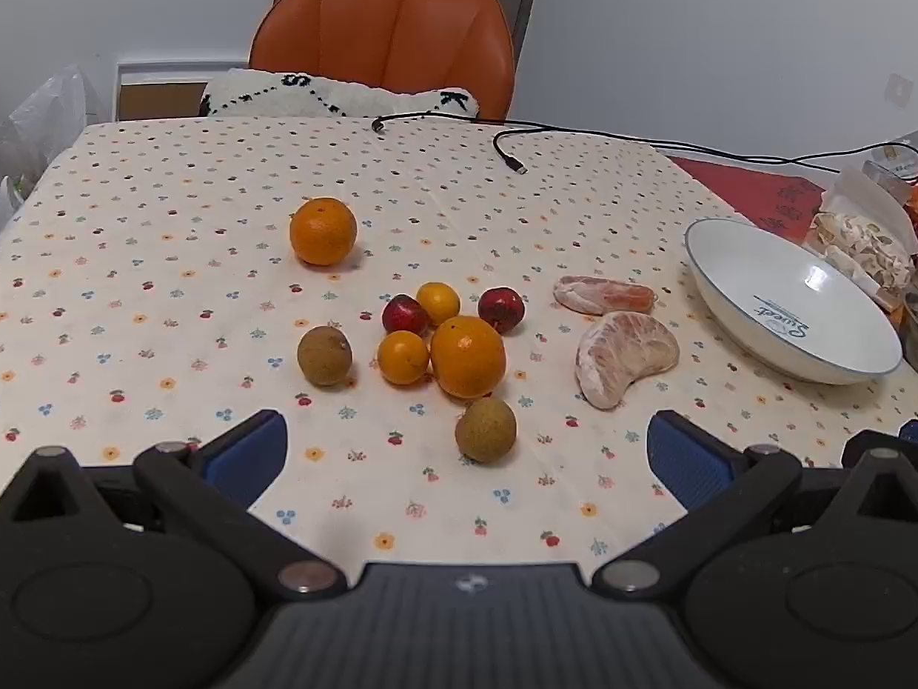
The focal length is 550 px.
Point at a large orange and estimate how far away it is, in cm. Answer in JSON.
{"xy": [320, 226], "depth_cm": 31.7}
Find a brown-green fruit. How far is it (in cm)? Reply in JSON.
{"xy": [485, 433], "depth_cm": 22.8}
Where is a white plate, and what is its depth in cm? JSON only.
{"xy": [785, 306], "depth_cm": 42.3}
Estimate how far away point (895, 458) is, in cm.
7.7
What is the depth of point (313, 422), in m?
0.23
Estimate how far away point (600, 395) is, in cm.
27.8
